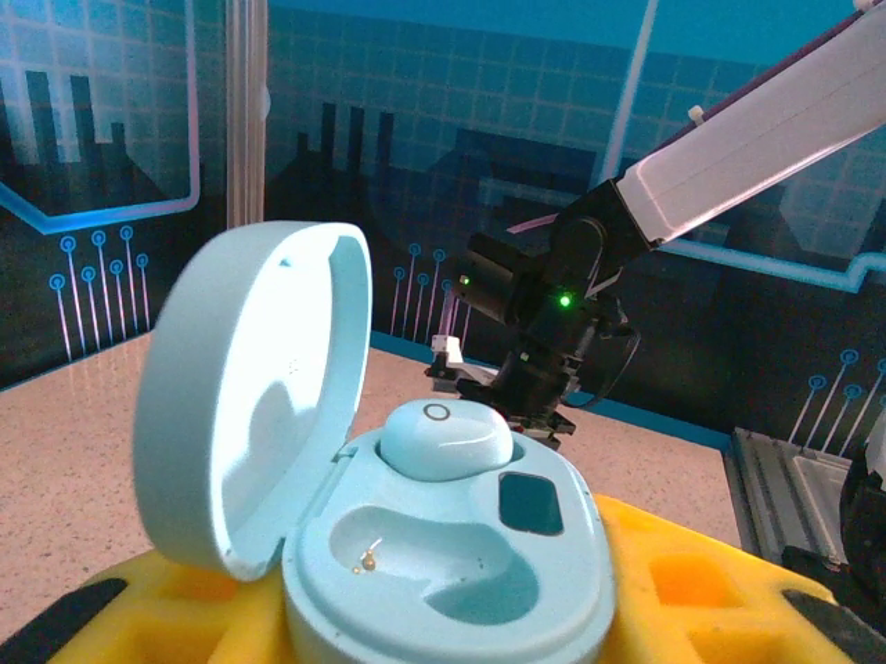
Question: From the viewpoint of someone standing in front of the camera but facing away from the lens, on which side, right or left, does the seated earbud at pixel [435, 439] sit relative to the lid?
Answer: right

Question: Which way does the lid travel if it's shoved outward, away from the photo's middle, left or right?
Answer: left

